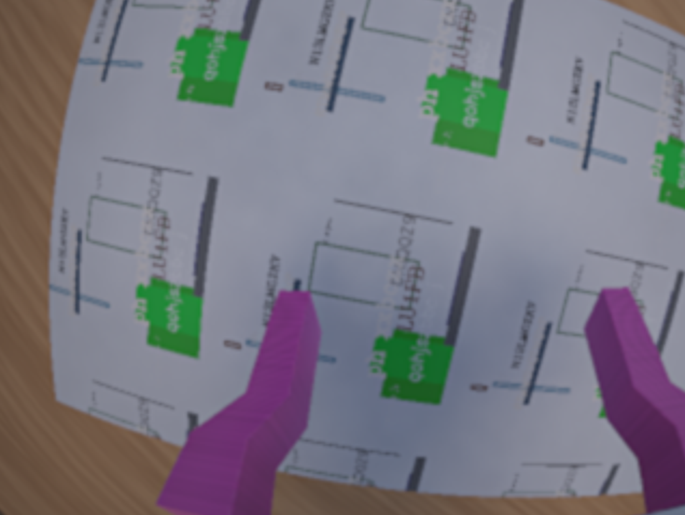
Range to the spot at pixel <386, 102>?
5.5 inches

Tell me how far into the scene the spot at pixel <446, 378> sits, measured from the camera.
6.1 inches

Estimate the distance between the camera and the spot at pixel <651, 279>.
5.6 inches

